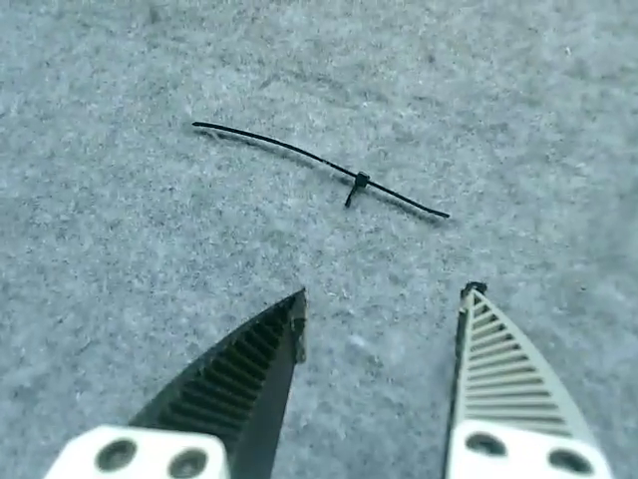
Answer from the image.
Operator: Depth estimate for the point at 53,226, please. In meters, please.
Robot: 0.192m
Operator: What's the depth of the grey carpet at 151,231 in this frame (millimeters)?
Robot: 183mm
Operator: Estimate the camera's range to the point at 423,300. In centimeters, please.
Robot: 15.8cm
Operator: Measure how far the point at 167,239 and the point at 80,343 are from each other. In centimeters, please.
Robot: 5.2cm
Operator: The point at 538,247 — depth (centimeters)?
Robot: 15.6cm
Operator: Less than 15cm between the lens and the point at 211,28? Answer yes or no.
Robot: no
